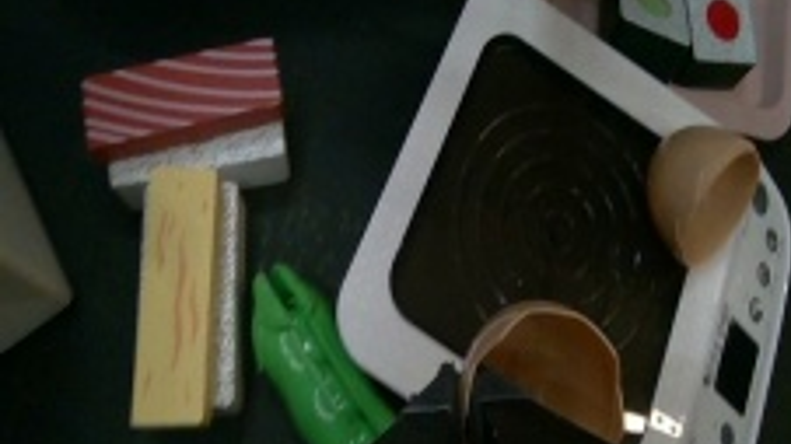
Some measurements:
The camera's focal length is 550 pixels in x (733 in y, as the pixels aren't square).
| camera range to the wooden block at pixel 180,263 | 19.5 centimetres. |
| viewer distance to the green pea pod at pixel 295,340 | 19.7 centimetres. |
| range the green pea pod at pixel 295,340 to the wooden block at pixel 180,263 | 4.6 centimetres. |
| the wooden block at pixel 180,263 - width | 2.5 centimetres. |
